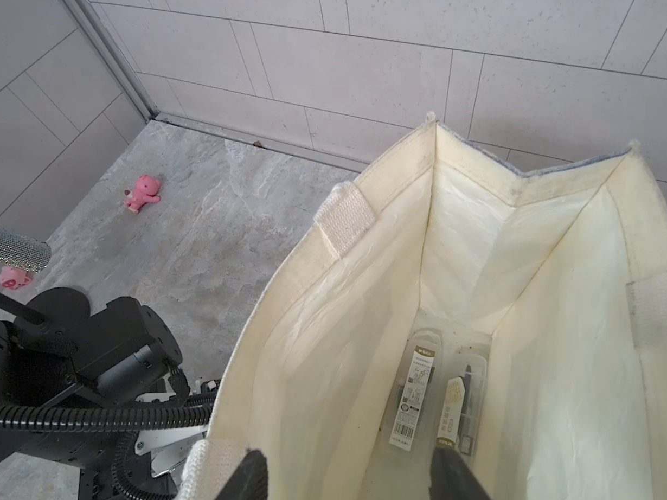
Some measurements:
* **the cream canvas bag at pixel [578, 306] side-to-side offset relative to the gripper:** Right by 156 millimetres.
* **the cream canvas bag at pixel [578, 306] forward offset from fingertips along the gripper's axis:** 150 millimetres.
